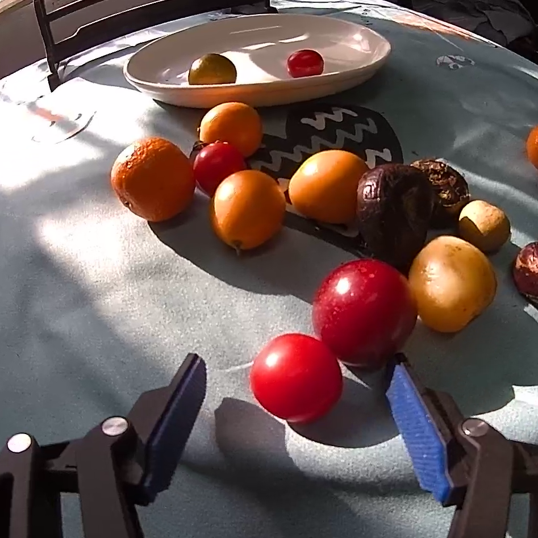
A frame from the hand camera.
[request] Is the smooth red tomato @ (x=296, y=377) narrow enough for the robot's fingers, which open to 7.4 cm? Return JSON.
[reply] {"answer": true}
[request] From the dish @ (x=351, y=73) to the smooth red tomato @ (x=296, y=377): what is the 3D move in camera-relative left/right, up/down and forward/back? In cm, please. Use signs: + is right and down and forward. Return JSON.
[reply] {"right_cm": -4.1, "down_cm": 17.7, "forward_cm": -11.7}
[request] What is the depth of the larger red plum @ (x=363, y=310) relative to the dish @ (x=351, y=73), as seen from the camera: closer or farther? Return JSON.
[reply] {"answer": "closer"}
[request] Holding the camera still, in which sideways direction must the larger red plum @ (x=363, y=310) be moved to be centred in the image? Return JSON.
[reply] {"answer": "left"}
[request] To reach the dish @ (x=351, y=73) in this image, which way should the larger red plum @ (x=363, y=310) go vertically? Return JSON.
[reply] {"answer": "up"}
